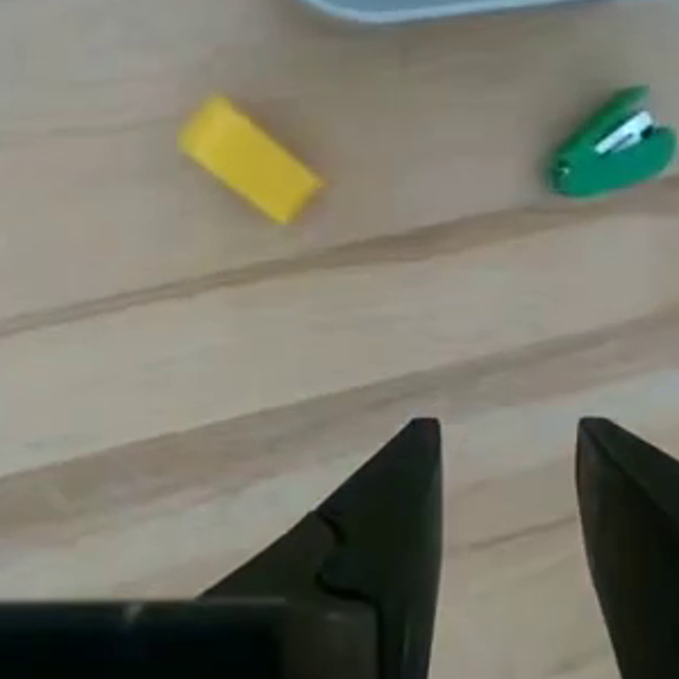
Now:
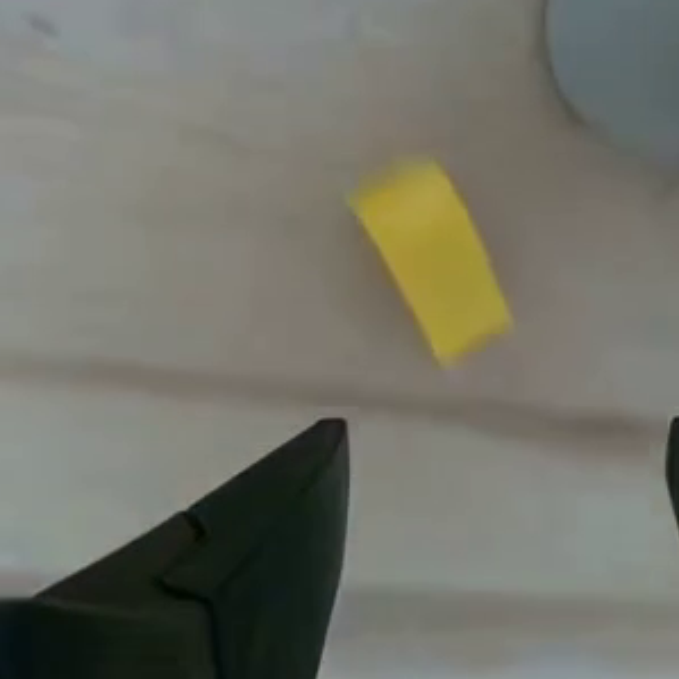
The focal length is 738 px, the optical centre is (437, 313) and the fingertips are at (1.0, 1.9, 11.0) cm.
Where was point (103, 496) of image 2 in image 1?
[99, 388]
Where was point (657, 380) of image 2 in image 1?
[458, 184]
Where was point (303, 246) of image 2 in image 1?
[162, 183]
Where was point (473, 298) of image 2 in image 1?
[285, 176]
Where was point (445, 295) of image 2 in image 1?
[265, 180]
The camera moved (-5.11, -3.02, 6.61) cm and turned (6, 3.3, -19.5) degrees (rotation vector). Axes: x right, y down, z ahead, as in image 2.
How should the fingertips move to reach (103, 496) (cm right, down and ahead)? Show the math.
Same point in image 1: (99, 388)
Lens distortion: small
Corrected for the turn = (99, 388) rotated by (-6, -3.3, 19.5) degrees = (25, 339)
Parallax in y = 339 - 496 = -157 px
Pixels from centre = 339 - 313 = 26 px
Depth = (focal length * move down - pixels from centre * move ahead) / parallax = (738 * (-3.02) - 26 * 6.61) / (-157) = (-2228.76 - 171.86) / (-157) = -2400.62 / (-157) = 15.3 cm
Right of the camera = (x - centre x) * depth / focal length = (103 - 437) * 15.3 / 738 = -6.9 cm
Down from the camera = (y - centre y) * depth / focal length = (496 - 313) * 15.3 / 738 = 3.8 cm
From the fingertips = (right, down, depth) - fingertips = (-6.9, 3.8, 15.3) - (1.0, 1.9, 11.0) = (-7.9, 1.9, 4.3) cm
Would closing now pinch that exact spot? no
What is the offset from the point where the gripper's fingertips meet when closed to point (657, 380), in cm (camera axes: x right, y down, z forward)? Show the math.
Same point in image 1: (458, 184)
Lens distortion: small
Corrected for the turn = (458, 184) rotated by (-6, -3.3, 19.5) degrees = (445, 268)
Parallax in x = 445 - 657 = -212 px
Pixels from centre = 445 - 437 = 8 px
Depth = (focal length * move right - pixels from centre * move ahead) / parallax = (738 * (-5.11) - 8 * 6.61) / (-212) = (-3771.18 - 52.88) / (-212) = -3824.06 / (-212) = 18.0 cm
Right of the camera = (x - centre x) * depth / focal length = (657 - 437) * 18.0 / 738 = 5.4 cm
Down from the camera = (y - centre y) * depth / focal length = (380 - 313) * 18.0 / 738 = 1.6 cm
From the fingertips = (right, down, depth) - fingertips = (5.4, 1.6, 18.0) - (1.0, 1.9, 11.0) = (4.4, -0.3, 7.0) cm
Would closing now pinch that exact spot? no
